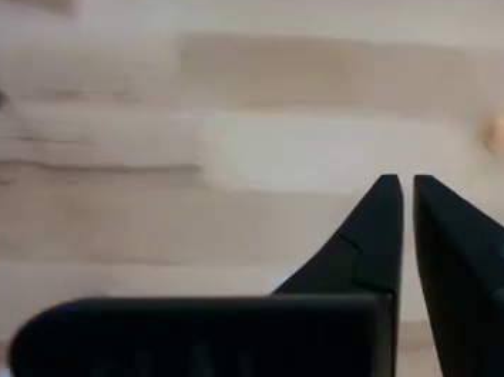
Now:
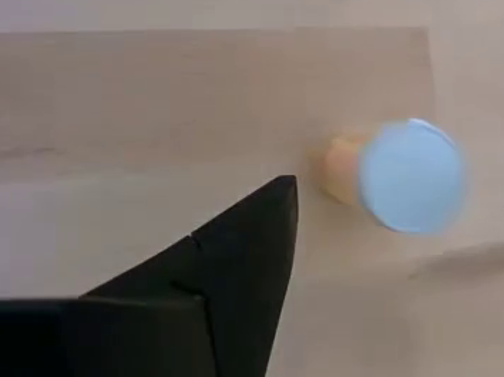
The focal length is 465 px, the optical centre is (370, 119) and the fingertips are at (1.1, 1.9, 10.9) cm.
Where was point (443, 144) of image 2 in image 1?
out of view
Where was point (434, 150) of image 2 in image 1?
out of view
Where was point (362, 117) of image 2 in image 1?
out of view
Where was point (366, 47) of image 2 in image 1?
out of view
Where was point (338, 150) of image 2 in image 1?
[500, 125]
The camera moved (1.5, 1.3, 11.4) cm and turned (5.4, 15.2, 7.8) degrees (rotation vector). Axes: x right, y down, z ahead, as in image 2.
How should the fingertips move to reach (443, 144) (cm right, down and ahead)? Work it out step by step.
Match in image 1: out of view, so can't triangulate
Depth ≈ 11.7 cm
Right of the camera = (x - centre x) · depth / focal length = (443 - 370) · 11.7 / 465 = 1.8 cm
Down from the camera = (y - centre y) · depth / focal length = (144 - 119) · 11.7 / 465 = 0.6 cm
From the fingertips = (right, down, depth) - fingertips = (1.8, 0.6, 11.7) - (1.1, 1.9, 10.9) = (0.7, -1.3, 0.8) cm
Between the fingers? maybe
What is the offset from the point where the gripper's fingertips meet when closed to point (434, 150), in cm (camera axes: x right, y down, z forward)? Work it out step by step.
Match in image 1: out of view, so can't triangulate
Depth ≈ 11.6 cm
Right of the camera = (x - centre x) · depth / focal length = (434 - 370) · 11.6 / 465 = 1.6 cm
Down from the camera = (y - centre y) · depth / focal length = (150 - 119) · 11.6 / 465 = 0.8 cm
From the fingertips = (right, down, depth) - fingertips = (1.6, 0.8, 11.6) - (1.1, 1.9, 10.9) = (0.5, -1.1, 0.7) cm
Between the fingers? maybe
